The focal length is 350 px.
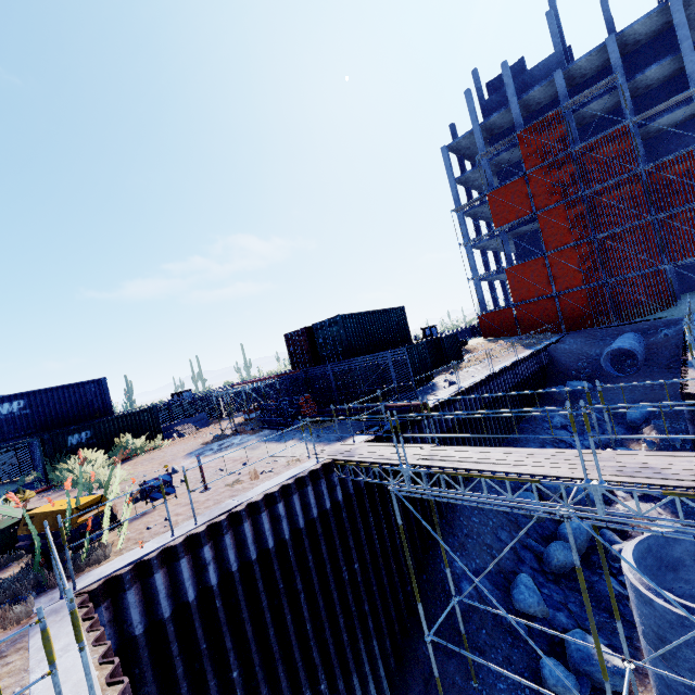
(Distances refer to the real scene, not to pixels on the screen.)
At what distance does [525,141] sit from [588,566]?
37.1 meters

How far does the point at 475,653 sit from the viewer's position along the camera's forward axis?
35.3 feet

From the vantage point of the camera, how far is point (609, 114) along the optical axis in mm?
33156

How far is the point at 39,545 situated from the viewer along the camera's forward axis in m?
7.14

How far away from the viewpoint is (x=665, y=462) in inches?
233

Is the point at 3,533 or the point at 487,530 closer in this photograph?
the point at 3,533

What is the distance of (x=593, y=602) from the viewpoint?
11773 mm

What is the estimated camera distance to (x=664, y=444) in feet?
54.7

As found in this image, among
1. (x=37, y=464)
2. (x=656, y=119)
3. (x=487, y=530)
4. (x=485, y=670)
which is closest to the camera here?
(x=485, y=670)

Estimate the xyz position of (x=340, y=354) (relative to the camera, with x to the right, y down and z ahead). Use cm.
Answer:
(-40, 40, 1966)

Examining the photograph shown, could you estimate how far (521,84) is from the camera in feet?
124

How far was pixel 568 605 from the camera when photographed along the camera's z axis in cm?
1170

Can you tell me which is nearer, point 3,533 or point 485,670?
point 3,533

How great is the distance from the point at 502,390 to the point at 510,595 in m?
10.6

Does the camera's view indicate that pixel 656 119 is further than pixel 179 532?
Yes

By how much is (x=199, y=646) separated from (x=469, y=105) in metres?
47.6

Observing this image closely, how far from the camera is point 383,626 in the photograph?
1088cm

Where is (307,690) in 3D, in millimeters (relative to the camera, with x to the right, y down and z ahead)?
(-1007, 8704, 8828)

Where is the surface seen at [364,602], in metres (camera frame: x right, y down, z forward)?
(0.51, 7.70, 10.51)

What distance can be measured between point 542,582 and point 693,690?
17.9 feet

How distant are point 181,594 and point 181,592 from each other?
5 centimetres

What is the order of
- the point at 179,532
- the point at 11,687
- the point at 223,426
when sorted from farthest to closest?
the point at 223,426, the point at 179,532, the point at 11,687

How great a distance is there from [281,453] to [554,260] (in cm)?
3220
